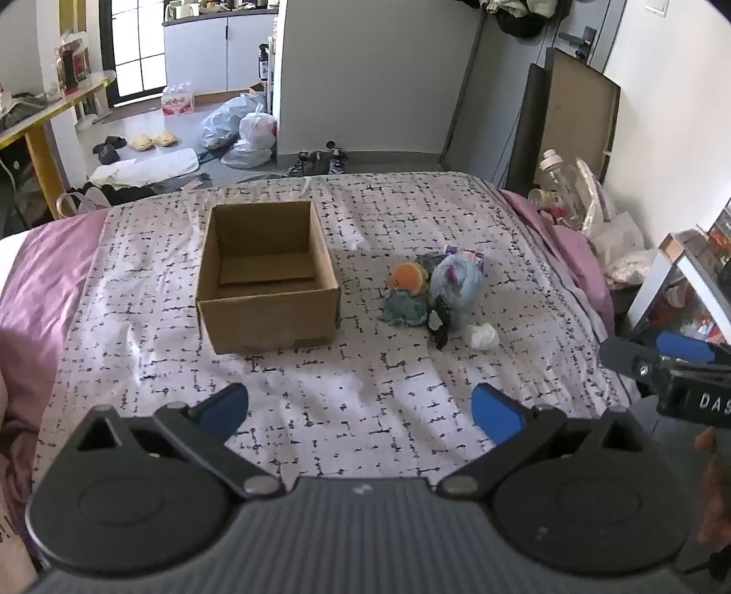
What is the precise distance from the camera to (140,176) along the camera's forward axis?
139.3 cm

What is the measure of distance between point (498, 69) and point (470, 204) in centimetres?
107.4

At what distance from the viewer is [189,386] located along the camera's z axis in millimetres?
363

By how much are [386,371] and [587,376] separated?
12.99 inches

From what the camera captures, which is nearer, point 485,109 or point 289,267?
point 289,267

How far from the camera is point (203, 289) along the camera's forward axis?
0.36 m

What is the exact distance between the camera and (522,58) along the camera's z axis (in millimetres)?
1030

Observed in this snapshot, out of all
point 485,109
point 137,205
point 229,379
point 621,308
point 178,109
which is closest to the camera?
point 229,379

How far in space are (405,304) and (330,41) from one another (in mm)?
1347

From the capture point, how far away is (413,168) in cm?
173.4

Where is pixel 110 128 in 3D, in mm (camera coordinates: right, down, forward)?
(-1954, -1376, 1833)

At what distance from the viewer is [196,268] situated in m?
0.50

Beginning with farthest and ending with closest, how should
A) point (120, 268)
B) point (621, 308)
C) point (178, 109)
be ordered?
1. point (178, 109)
2. point (621, 308)
3. point (120, 268)

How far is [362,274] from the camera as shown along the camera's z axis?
20.70 inches

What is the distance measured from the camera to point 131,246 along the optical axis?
0.52 meters

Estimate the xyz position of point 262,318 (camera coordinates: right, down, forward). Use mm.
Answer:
(-106, 14, 357)

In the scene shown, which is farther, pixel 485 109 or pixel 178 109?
pixel 178 109

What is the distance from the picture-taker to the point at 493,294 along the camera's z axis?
1.795ft

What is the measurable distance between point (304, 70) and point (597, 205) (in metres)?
1.29

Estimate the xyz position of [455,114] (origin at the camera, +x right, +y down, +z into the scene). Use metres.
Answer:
(0.508, -1.034, 1.582)

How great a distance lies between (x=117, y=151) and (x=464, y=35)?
210.5 cm
